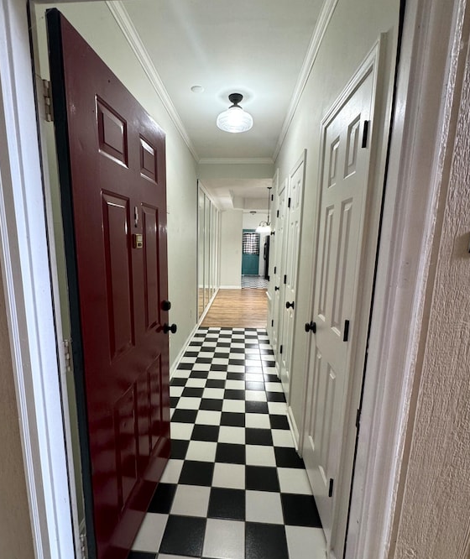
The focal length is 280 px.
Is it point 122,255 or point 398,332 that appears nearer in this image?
point 398,332

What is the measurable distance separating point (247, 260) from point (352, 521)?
1170 cm

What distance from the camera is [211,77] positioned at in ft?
7.52

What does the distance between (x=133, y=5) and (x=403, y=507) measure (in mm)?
2412

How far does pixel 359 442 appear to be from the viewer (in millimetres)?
789

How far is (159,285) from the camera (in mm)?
1583

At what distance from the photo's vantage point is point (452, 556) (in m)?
0.71

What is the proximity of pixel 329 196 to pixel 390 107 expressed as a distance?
2.19 feet

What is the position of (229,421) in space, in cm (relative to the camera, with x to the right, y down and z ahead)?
(-5, 115, 219)

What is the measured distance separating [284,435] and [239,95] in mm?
2895

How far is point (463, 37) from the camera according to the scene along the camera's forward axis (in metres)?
0.58

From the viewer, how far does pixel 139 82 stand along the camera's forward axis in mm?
1991

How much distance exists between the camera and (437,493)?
2.27 ft

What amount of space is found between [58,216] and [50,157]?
0.60ft

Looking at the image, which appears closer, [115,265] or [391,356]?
[391,356]

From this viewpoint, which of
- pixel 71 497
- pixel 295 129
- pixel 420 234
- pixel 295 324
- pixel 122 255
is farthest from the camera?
pixel 295 129

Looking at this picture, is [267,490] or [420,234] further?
[267,490]

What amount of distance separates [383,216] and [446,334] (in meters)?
0.31

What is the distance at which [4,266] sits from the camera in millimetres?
657

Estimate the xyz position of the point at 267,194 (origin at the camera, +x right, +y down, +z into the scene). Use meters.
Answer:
(0.78, -2.09, 7.05)

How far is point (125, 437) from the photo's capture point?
114 cm

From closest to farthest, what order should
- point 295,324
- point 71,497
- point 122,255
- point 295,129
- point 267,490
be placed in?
1. point 71,497
2. point 122,255
3. point 267,490
4. point 295,324
5. point 295,129

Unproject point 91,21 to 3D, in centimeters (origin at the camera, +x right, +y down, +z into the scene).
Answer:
(-70, -124, 137)
